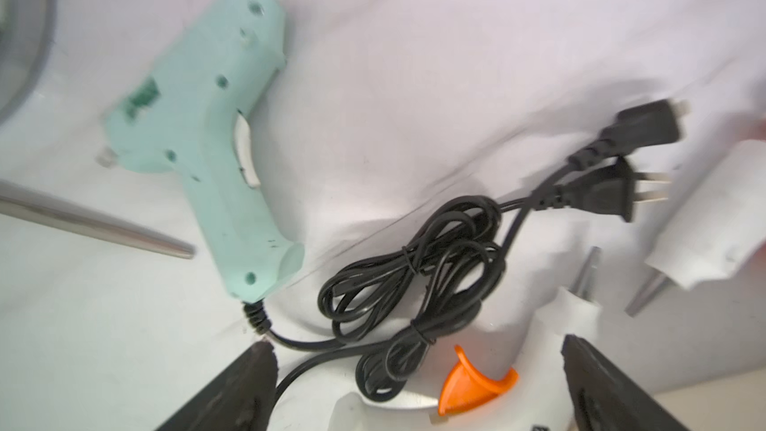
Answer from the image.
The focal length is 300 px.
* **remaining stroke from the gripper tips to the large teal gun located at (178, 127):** 2.5 inches
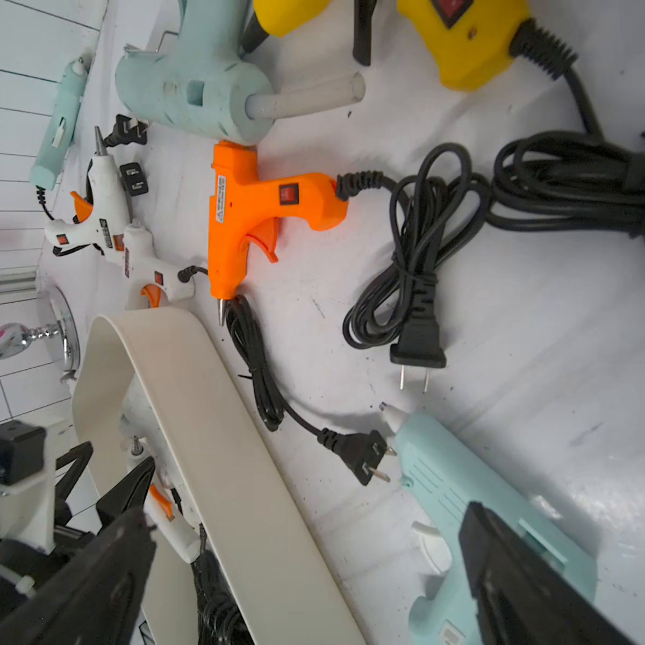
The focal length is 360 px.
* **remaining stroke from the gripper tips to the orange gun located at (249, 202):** 6.7 inches
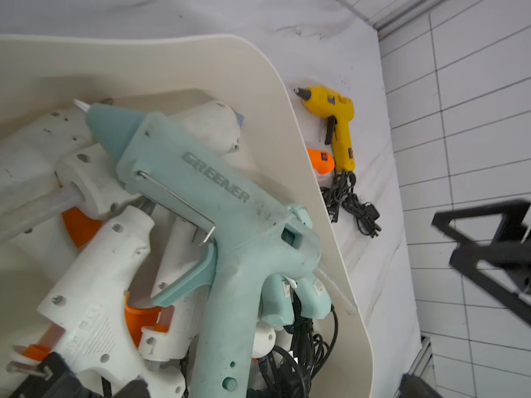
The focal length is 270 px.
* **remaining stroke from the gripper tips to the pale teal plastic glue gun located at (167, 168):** 3.1 inches
